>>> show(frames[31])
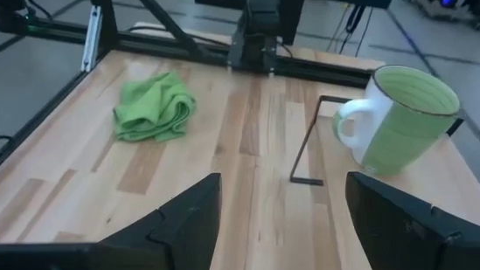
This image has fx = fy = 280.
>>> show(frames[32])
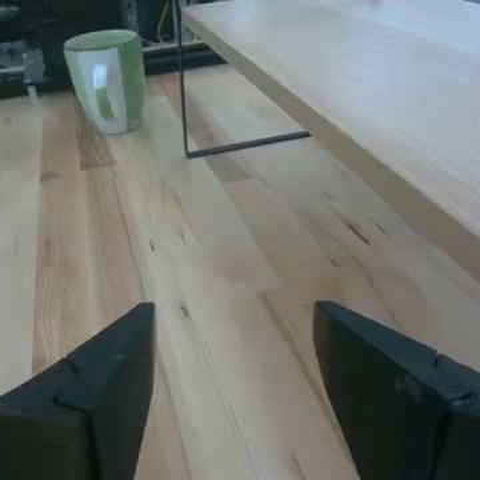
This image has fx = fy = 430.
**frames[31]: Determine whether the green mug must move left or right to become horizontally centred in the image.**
Left.

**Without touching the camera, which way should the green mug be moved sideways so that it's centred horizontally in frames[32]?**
Right.

